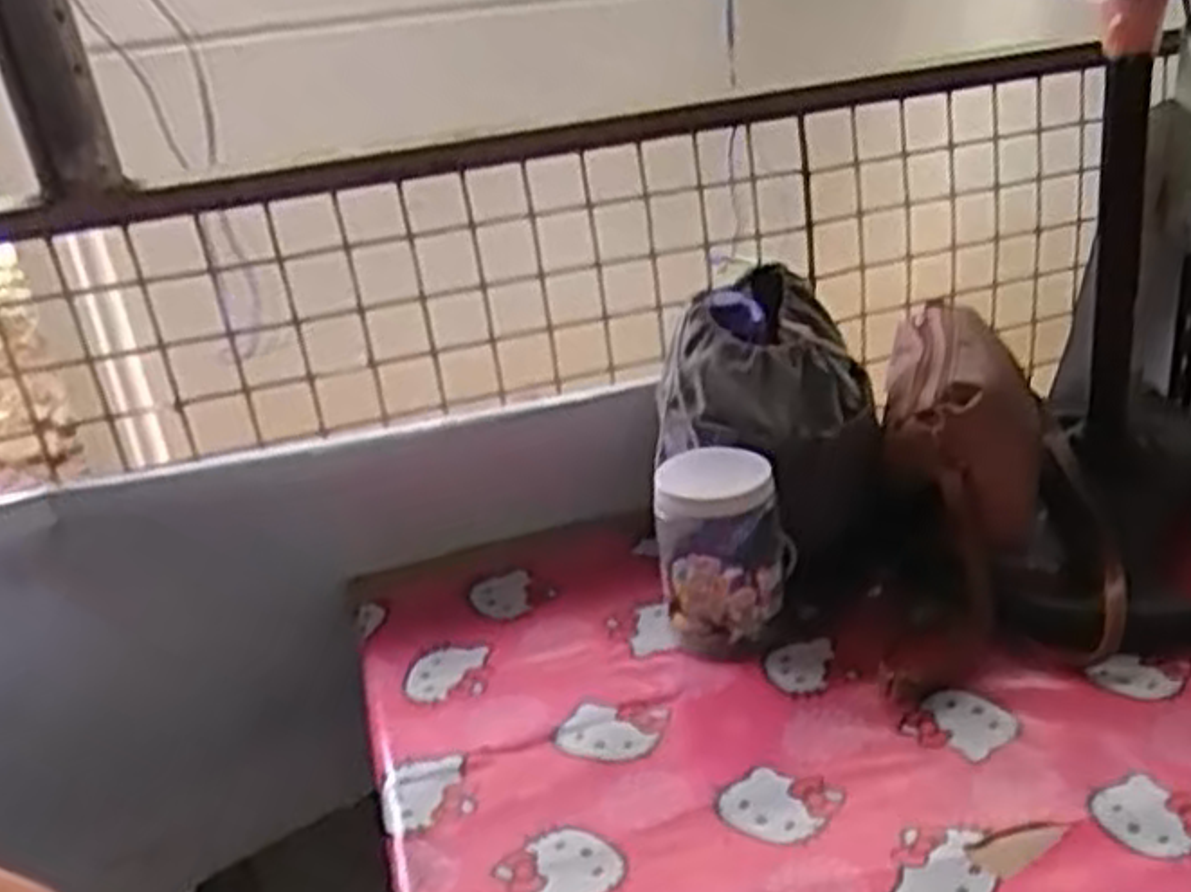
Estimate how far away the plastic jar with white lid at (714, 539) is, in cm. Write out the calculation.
Edges: (712, 446), (738, 655)
True size ≈ 17.9 cm
Size in the image = √((738 − 712)² + (655 − 446)²) = 211 px
Focal length ≈ 1260 px
Distance from the camera = focal length × true size ÷ size in the image = 1260 × 17.9 ÷ 211 = 106.9 cm
